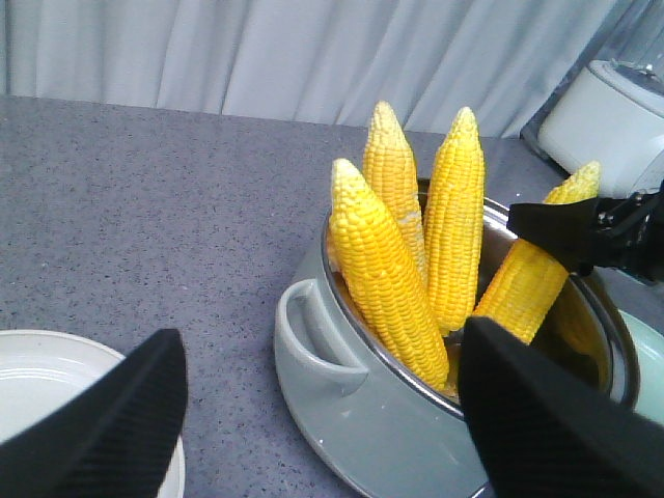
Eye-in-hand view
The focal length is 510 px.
The nearer to the camera, of pixel column 141, row 73 and pixel column 256, row 283, is pixel column 256, row 283.
The nearer to the camera, of pixel column 350, row 231 and pixel column 503, row 29, is pixel column 350, row 231.
The nearer to the camera, of pixel column 644, row 55 and pixel column 581, row 211, is pixel column 581, row 211.
Seen from the camera, pixel column 280, row 254 lies at a depth of 20.8 inches.
Measured in 3D, the distance from pixel column 256, row 283 to pixel column 581, row 211 is 11.1 inches.
As the crow flies, pixel column 644, row 55 to pixel column 350, row 231 is 30.7 inches.
